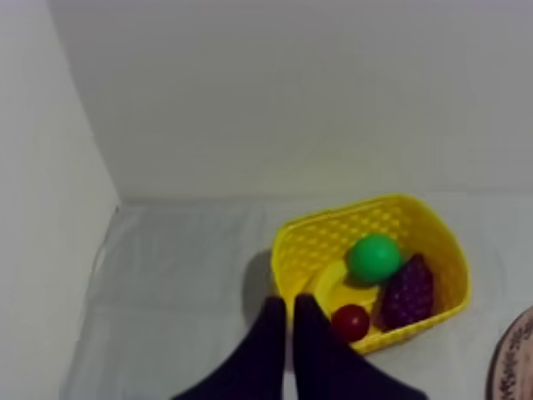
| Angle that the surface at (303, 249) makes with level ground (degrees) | 73 |
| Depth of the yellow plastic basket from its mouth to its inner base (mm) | 94 |
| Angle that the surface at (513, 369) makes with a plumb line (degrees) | 83 |
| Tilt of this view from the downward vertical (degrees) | 42 |
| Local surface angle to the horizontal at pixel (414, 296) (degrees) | 10 |
